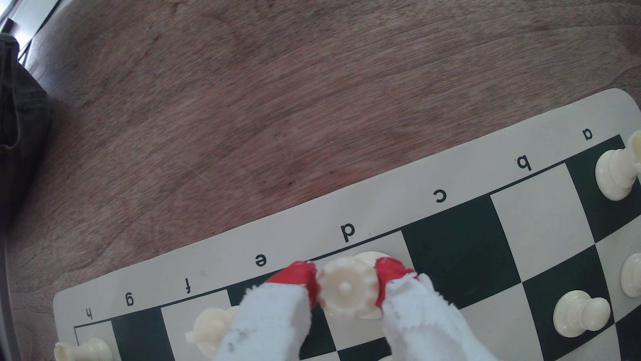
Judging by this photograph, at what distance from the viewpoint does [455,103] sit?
16.2cm

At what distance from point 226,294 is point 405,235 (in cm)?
7.6

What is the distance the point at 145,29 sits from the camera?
0.216 meters

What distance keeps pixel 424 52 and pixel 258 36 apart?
0.082m

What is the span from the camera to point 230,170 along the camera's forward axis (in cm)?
17.5

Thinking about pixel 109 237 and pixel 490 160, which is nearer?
pixel 490 160

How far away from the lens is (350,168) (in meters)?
0.164

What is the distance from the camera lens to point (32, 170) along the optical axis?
213 mm

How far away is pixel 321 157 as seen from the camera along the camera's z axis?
168 millimetres

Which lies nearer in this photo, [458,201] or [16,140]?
[458,201]

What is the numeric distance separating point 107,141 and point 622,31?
0.974 feet

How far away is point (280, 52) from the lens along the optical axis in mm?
186

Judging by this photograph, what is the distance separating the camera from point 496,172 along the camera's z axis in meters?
0.150

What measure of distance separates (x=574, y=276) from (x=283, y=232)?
11.9 centimetres

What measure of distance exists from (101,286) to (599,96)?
0.261m

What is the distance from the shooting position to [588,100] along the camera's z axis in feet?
0.486

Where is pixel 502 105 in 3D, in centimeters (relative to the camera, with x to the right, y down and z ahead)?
(7.0, -3.5, 15.7)

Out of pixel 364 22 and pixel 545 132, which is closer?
pixel 545 132

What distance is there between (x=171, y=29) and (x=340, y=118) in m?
0.125

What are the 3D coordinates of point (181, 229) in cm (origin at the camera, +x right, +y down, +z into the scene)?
(-7.0, 1.8, 17.3)

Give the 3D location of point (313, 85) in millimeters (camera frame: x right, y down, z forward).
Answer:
(-10, -45, 177)
